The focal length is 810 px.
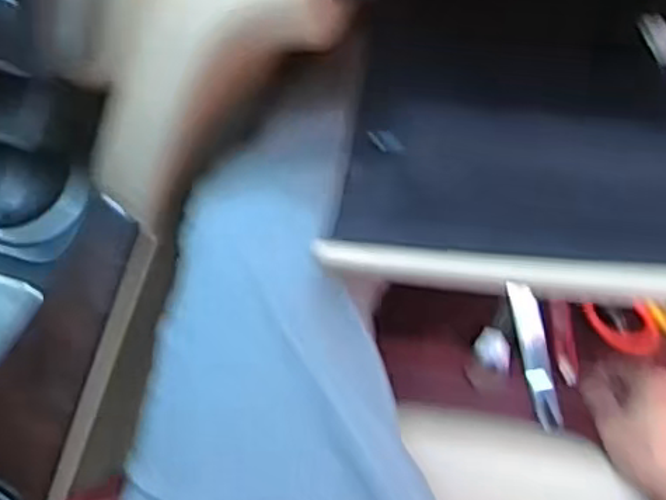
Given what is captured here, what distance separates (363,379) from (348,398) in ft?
0.061

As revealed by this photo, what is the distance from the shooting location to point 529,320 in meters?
0.807

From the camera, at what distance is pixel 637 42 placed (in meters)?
0.460

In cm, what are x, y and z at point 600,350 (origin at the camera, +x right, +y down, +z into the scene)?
(27.1, 10.1, 79.3)

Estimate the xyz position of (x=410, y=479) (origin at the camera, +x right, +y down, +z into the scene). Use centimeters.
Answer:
(5.0, 14.6, 51.0)

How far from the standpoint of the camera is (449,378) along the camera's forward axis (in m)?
0.808

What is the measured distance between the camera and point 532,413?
2.603 feet

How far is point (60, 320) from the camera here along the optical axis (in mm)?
507

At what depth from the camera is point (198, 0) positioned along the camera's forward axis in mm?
329

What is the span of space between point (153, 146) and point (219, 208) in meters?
0.075

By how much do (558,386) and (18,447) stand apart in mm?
508

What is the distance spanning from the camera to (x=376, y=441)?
19.15 inches

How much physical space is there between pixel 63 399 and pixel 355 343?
183mm

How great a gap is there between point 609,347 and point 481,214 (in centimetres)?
43.5

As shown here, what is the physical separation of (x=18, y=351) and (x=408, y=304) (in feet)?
1.340

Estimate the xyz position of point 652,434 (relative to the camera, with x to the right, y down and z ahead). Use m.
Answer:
(0.230, 0.132, 0.560)

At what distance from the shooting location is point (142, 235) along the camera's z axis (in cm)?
51.0

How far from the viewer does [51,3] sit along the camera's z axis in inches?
13.57
